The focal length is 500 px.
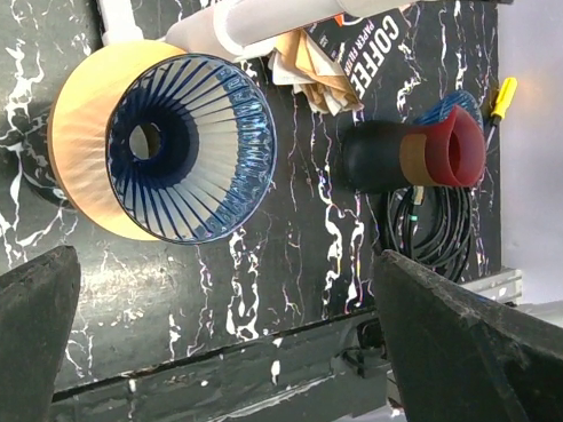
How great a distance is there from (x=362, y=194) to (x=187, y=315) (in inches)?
10.61

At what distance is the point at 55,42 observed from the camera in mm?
381

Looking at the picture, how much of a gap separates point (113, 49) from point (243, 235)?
26.9cm

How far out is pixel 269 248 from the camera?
532 mm

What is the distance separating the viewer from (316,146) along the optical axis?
1.865ft

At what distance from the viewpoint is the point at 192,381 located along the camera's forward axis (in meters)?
0.482

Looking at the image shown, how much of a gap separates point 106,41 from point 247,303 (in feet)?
0.943

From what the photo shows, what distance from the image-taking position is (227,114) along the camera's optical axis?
11.03 inches

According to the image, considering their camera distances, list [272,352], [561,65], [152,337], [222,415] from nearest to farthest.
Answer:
[152,337]
[222,415]
[272,352]
[561,65]

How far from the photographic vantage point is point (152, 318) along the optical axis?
447 millimetres

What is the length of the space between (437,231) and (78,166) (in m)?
0.560

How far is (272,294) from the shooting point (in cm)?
53.7

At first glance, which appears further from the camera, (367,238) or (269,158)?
(367,238)

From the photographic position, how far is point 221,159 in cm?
30.4

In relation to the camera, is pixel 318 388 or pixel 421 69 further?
pixel 421 69

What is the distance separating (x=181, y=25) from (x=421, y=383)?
0.859ft

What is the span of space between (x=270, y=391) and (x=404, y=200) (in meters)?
0.288

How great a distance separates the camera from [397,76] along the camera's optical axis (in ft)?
2.151

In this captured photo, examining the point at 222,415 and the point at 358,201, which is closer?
the point at 222,415

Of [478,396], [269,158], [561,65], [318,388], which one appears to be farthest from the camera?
[561,65]

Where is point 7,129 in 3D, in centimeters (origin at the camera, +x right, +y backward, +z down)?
(-21.2, -36.1, -6.3)

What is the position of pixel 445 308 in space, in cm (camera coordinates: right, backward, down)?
(3.3, -10.5, 2.0)

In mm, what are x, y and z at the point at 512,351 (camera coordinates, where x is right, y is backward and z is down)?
(36, -82, 22)
